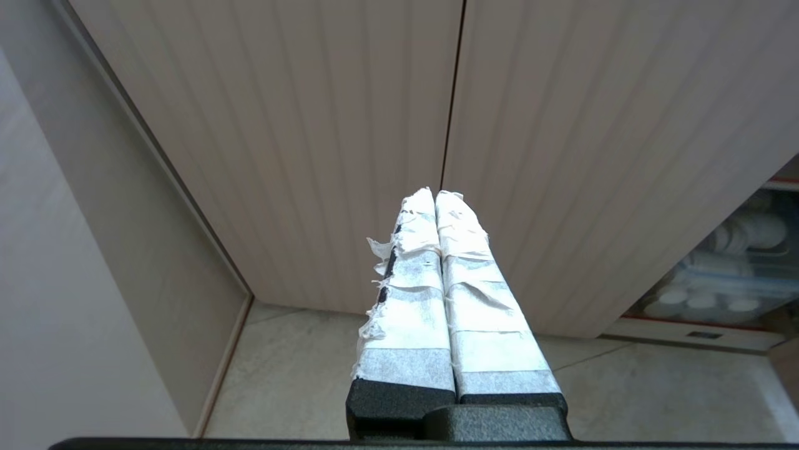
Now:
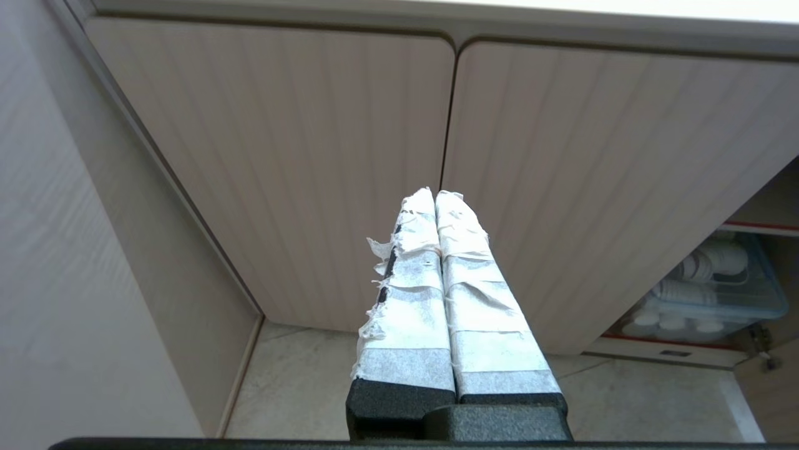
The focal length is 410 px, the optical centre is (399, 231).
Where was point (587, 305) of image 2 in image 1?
[611, 277]
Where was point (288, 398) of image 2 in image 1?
[278, 384]
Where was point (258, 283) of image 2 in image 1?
[243, 254]
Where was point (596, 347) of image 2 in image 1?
[616, 328]
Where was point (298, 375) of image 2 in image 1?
[289, 360]
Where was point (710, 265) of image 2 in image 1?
[744, 236]
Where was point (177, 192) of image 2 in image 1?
[145, 140]
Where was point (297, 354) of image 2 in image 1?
[289, 338]
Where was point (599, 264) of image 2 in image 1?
[630, 222]
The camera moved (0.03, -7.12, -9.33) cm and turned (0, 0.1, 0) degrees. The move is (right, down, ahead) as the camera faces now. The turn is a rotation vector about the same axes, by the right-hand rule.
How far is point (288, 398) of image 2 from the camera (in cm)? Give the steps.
In image 1: (278, 384)
Lens distortion: small
With the camera's turn undone = (278, 384) rotated by (0, -0.1, 0) degrees = (277, 384)
Shift in y = 384 − 398 = -14 px
Pixels from centre = 384 − 231 = 153 px
Depth = (focal length × move down − pixels from centre × move ahead) / shift = (410 × (-7.12) − 153 × (-9.33)) / (-14) = (-2919.2 − (-1427.49)) / (-14) = -1491.71 / (-14) = 106.6 cm
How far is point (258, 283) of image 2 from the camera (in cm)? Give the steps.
In image 1: (243, 254)
Lens distortion: small
With the camera's turn undone = (243, 254) rotated by (0, -0.1, 0) degrees = (242, 254)
Shift in y = 254 − 283 = -29 px
Pixels from centre = 254 − 231 = 23 px
Depth = (focal length × move down − pixels from centre × move ahead) / shift = (410 × (-7.12) − 23 × (-9.33)) / (-29) = (-2919.2 − (-214.59)) / (-29) = -2704.61 / (-29) = 93.3 cm
